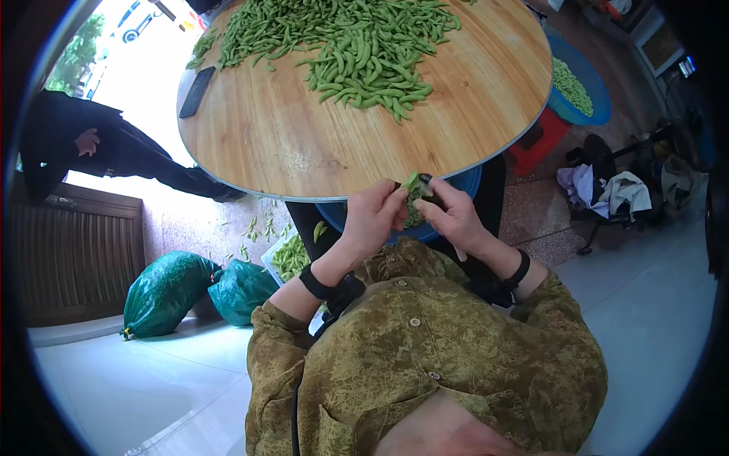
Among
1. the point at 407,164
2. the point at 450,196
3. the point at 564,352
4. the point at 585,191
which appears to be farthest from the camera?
the point at 585,191

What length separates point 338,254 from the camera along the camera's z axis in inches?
12.10

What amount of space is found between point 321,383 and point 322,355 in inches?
1.26

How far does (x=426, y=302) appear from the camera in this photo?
10.52 inches

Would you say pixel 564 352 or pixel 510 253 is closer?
pixel 564 352

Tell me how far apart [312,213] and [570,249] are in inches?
56.69

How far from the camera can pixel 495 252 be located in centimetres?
30.3

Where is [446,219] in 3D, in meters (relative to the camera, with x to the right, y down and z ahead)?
(0.102, 0.000, 0.296)

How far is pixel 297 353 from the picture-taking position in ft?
0.837

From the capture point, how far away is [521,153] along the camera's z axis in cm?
98.1

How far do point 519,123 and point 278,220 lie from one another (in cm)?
118.5

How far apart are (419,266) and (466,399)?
11.28 inches

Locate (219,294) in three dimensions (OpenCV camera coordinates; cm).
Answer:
(-76.7, 38.7, 98.6)

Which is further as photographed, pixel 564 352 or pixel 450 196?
pixel 450 196

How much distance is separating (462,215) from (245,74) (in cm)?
56.9

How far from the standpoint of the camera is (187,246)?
1.305 m

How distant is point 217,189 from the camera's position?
1142 millimetres

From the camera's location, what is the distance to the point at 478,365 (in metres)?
0.171

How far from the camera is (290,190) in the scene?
38.9cm

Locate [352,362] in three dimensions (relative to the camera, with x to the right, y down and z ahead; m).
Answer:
(-0.015, 0.133, 0.188)

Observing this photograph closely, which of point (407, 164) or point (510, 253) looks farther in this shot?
point (407, 164)

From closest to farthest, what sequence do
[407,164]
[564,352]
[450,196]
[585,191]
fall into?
[564,352] → [450,196] → [407,164] → [585,191]

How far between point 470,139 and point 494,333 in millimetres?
308
